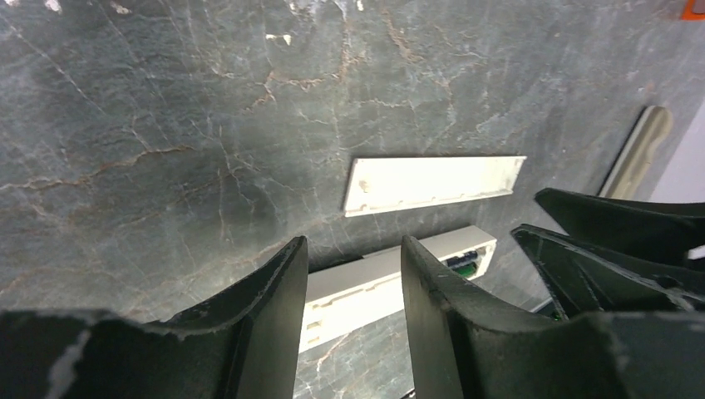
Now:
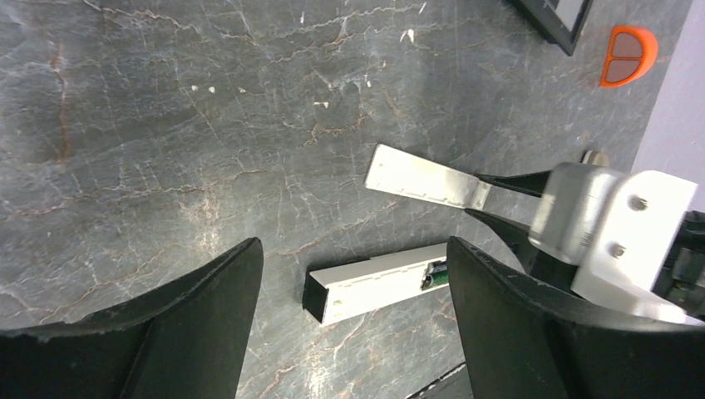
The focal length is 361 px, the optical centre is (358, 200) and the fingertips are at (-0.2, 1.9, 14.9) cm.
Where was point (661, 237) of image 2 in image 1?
out of view
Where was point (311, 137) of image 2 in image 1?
[265, 93]
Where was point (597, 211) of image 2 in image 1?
out of view
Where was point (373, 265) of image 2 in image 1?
[365, 270]
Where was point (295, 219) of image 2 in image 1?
[249, 216]
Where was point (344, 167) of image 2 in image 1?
[322, 137]
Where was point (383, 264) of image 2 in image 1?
[377, 269]
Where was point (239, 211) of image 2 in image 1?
[151, 211]
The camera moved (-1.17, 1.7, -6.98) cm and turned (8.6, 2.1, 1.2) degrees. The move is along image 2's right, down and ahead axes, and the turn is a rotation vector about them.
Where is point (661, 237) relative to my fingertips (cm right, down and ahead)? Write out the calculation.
Match in image 1: out of view, so can't triangulate
Depth ≈ 13.7 cm
Right of the camera ≈ 11.7 cm
Down from the camera ≈ 1.4 cm
From the fingertips = (right, down, depth) - fingertips = (11.7, 1.4, 13.7) - (-0.2, 1.9, 14.9) = (11.9, -0.5, -1.2) cm
Between the fingers? no
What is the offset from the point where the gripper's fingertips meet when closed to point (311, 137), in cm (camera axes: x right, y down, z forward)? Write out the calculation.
Match in image 1: (265, 93)
Lens distortion: small
Corrected for the turn = (265, 93) rotated by (-8.6, -2.1, -1.2) degrees = (252, 151)
Disparity in x = 252 - 311 = -59 px
Pixels from centre = 252 - 358 = -106 px
Depth = (focal length × move right - pixels from centre × move ahead) / disparity = (361 × (-1.17) - (-106) × (-6.98)) / (-59) = (-422.37 - 739.88) / (-59) = -1162.25 / (-59) = 19.7 cm
Right of the camera = (x - centre x) × depth / focal length = (311 - 358) × 19.7 / 361 = -2.6 cm
Down from the camera = (y - centre y) × depth / focal length = (137 - 200) × 19.7 / 361 = -3.4 cm
From the fingertips = (right, down, depth) - fingertips = (-2.6, -3.4, 19.7) - (-0.2, 1.9, 14.9) = (-2.4, -5.3, 4.8) cm
Between the fingers? no
